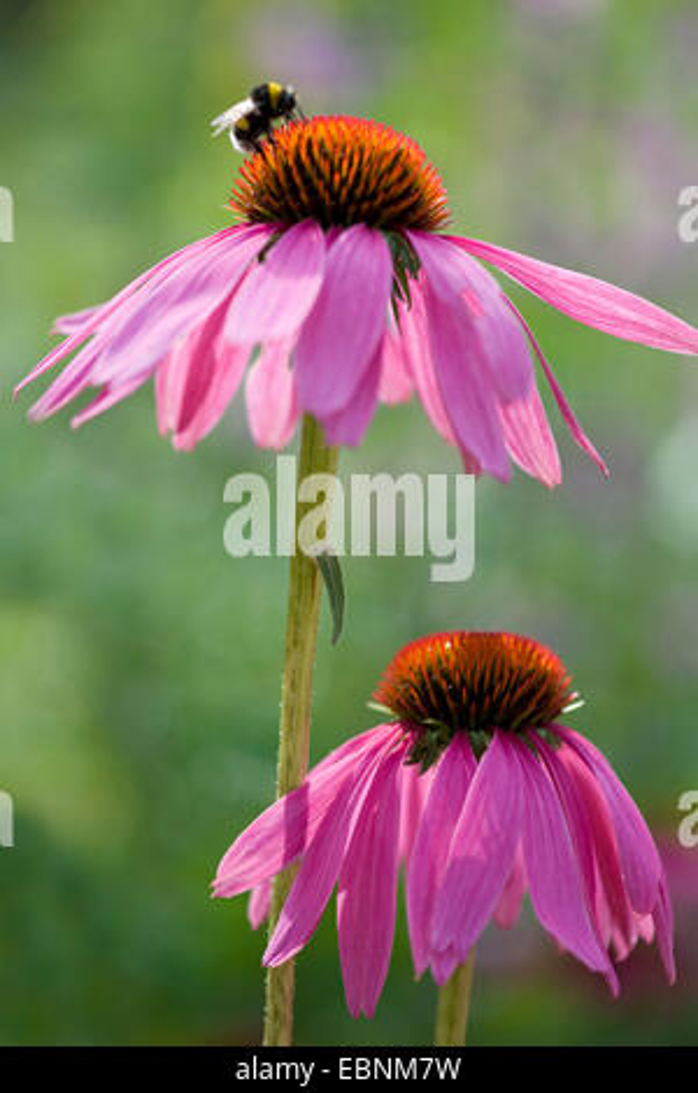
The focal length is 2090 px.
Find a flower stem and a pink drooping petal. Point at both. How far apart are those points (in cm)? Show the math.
Flower stem: at (296, 715), depth: about 30.9 cm
Pink drooping petal: at (371, 889), depth: about 32.2 cm
Offset in the image plane: about 3.0 cm
Depth offset = 32.2 - 30.9 = 1.3 cm
Distance = sqrt(offset in the image plane^2 + depth offset^2) = sqrt(3.0^2 + 1.3^2) = 3.3 cm
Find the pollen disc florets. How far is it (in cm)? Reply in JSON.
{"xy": [340, 177], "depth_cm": 32.3}
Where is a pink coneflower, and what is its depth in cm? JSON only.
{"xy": [461, 824], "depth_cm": 31.5}
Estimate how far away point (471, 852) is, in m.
0.311
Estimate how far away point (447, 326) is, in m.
0.304
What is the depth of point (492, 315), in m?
0.296
